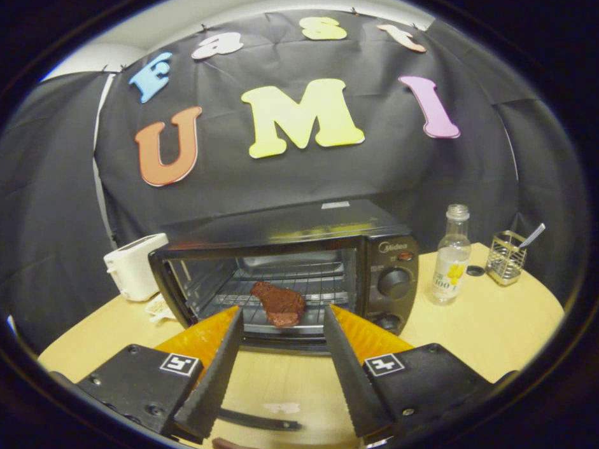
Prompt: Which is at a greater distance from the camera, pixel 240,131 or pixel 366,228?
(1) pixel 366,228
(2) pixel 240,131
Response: 2

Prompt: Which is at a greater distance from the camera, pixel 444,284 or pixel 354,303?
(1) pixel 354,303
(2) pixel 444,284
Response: 2

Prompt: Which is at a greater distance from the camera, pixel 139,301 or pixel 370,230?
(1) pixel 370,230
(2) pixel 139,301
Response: 2

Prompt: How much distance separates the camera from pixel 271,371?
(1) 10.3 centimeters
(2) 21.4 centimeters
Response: 2

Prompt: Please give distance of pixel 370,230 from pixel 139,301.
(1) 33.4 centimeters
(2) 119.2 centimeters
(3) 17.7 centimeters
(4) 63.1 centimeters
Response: 4

